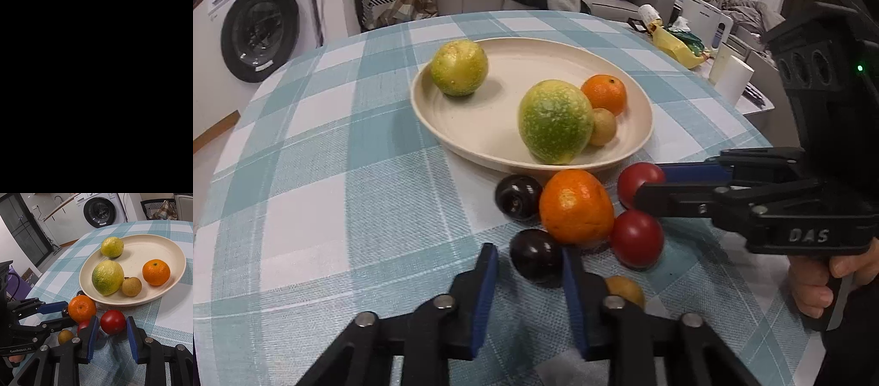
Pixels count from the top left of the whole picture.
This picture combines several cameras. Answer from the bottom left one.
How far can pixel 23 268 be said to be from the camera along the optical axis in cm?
139.1

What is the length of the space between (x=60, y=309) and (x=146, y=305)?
0.14 metres

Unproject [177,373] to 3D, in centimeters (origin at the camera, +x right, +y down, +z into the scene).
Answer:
(4.8, 5.2, 3.6)

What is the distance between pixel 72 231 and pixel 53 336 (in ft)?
6.86

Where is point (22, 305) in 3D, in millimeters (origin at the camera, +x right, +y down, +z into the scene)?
(-133, 27, 158)

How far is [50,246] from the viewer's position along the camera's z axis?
2.31 m

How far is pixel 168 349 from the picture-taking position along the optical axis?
0.196ft

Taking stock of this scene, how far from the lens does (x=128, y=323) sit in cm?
10.3

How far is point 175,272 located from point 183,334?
100 mm

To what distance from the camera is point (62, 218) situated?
1.66 meters

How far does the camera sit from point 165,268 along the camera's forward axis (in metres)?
0.12

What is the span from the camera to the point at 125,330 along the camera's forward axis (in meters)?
0.13

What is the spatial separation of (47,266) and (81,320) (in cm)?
229.7

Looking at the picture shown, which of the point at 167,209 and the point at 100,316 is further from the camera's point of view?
the point at 167,209

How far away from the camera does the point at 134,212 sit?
1045mm

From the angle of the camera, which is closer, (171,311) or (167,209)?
(171,311)

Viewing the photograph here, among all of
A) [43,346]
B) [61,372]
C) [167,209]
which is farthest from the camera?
[167,209]
